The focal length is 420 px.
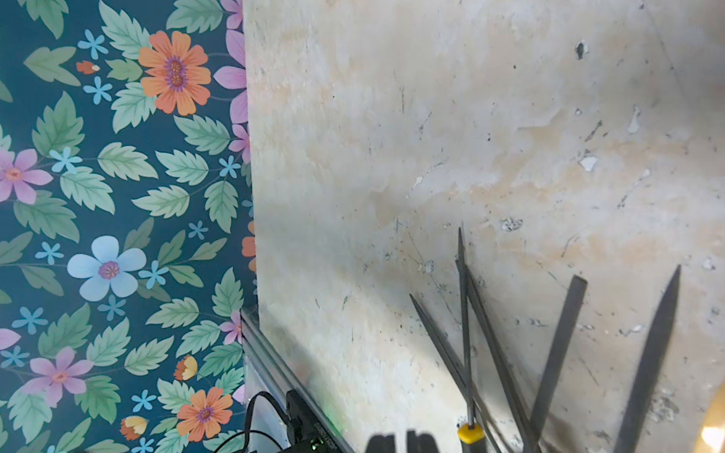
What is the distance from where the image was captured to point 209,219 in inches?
25.49

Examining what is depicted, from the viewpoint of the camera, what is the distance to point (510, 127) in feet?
0.70

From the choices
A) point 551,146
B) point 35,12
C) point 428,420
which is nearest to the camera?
point 551,146

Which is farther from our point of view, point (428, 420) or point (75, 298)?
point (75, 298)

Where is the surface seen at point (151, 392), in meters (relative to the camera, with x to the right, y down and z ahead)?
(-0.322, 0.237, 0.663)

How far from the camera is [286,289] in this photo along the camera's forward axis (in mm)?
513

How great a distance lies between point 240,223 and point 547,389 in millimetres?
550

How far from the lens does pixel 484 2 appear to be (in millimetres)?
220

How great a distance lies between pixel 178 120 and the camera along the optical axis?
59.5cm

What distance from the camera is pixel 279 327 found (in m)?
0.55

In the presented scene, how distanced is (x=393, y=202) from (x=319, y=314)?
0.596 ft

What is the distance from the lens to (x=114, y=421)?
64.3 centimetres

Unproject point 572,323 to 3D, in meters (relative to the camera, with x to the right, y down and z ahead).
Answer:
(0.103, 0.044, 0.197)

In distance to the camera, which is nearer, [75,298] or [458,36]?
[458,36]

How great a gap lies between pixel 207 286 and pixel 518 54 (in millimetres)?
588

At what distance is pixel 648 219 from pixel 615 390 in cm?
7.5

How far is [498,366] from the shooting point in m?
0.24

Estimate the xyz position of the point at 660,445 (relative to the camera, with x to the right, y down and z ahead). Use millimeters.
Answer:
(126, 87, 169)

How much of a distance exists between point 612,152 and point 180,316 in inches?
25.20

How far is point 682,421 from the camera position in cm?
16.1

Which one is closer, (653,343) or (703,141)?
(703,141)

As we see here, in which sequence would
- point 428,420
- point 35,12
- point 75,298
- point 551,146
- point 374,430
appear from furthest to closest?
point 75,298 > point 35,12 > point 374,430 > point 428,420 > point 551,146

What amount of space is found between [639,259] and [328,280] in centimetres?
28.9
